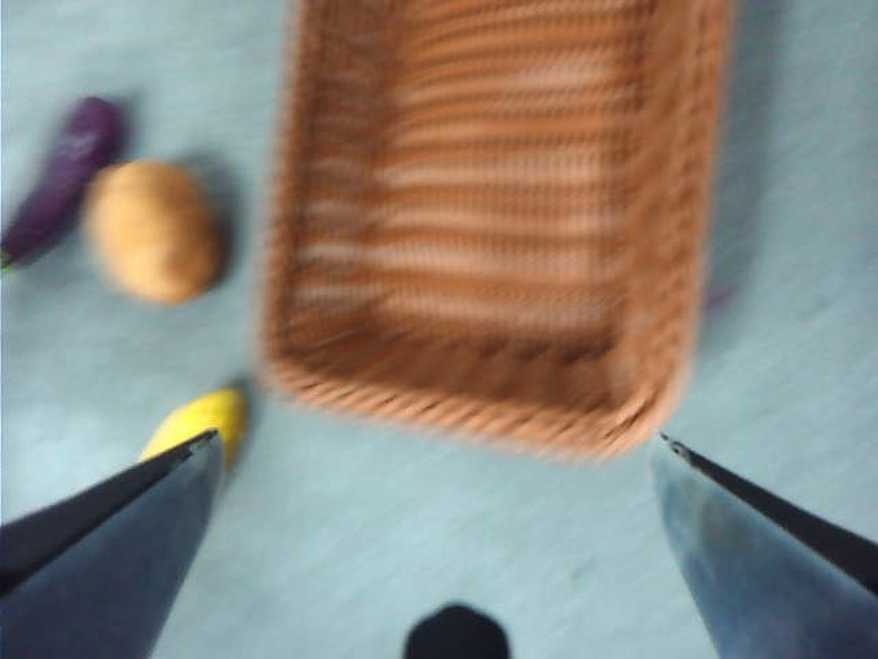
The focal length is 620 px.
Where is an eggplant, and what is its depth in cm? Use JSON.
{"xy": [89, 140], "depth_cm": 40.2}
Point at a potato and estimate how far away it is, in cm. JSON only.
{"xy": [151, 227], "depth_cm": 34.6}
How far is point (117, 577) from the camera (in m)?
0.09
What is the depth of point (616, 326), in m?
0.28
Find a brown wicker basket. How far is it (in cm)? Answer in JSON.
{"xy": [486, 239], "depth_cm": 30.3}
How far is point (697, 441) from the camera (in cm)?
27.3
